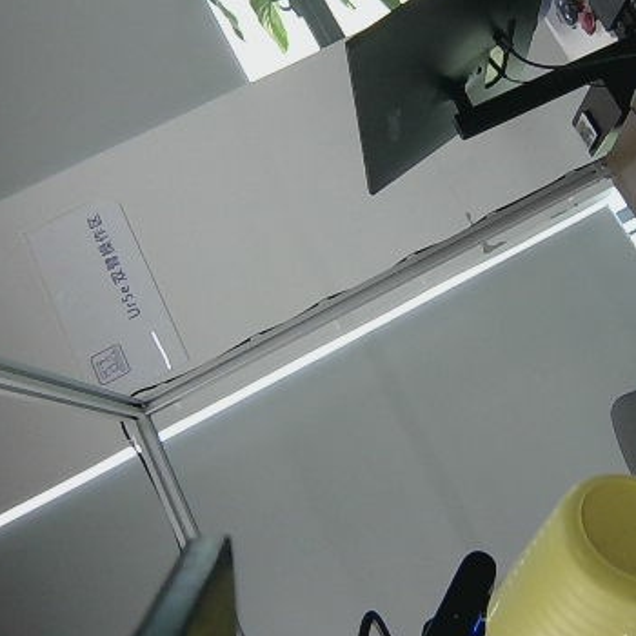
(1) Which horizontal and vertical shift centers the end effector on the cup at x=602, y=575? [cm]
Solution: 5.8 to the right / 9.1 down
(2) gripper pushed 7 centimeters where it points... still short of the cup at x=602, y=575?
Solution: Yep
